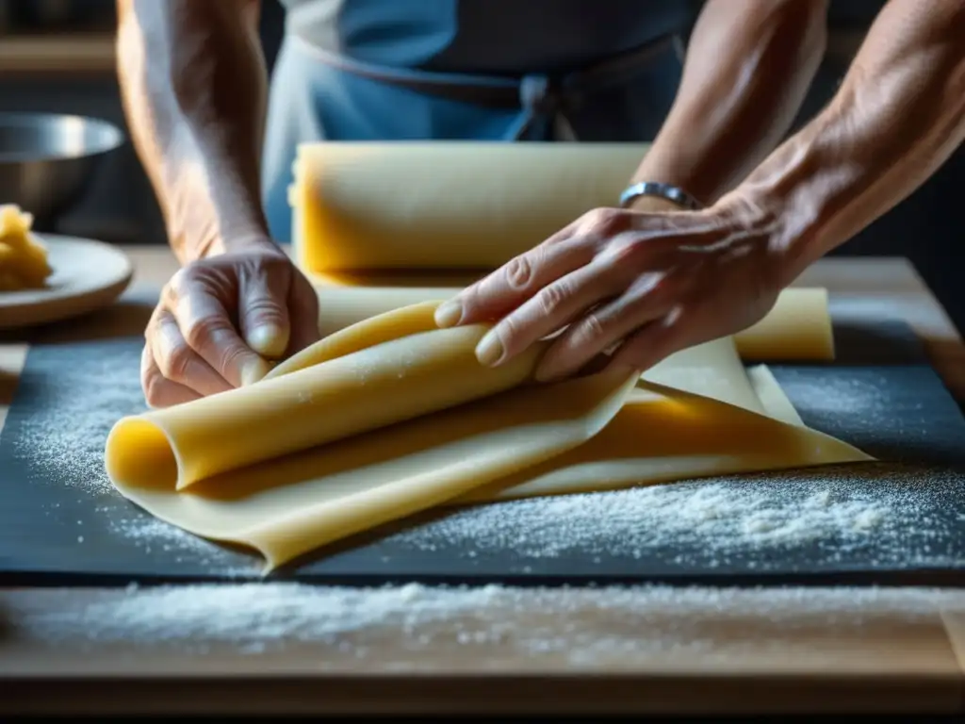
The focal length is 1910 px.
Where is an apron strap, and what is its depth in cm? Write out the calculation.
Pixel: (512, 90)
Edges: (294, 38), (682, 57)
Apparent size = √((682 − 294)² + (57 − 38)²) = 388 px
True size ≈ 32.0 cm
Depth = focal length × true size / apparent size = 1910 × 32.0 / 388 = 157.5 cm
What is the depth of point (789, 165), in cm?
129.9
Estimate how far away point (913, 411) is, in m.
1.259
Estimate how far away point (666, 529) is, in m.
1.080
